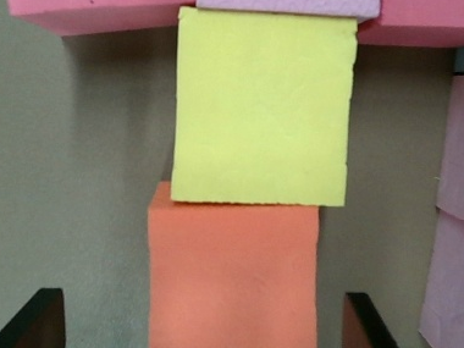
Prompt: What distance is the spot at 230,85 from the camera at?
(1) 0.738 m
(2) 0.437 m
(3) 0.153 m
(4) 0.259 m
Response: (3) 0.153 m

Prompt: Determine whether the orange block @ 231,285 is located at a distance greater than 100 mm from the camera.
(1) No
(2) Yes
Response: (2) Yes

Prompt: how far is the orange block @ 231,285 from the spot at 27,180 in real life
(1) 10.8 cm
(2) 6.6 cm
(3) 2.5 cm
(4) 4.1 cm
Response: (1) 10.8 cm

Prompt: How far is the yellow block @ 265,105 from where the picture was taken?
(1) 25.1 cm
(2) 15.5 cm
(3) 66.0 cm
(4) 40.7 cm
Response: (2) 15.5 cm

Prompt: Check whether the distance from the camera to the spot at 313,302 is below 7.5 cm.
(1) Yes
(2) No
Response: (2) No

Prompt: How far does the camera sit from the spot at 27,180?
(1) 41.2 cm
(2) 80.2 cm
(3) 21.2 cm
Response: (3) 21.2 cm

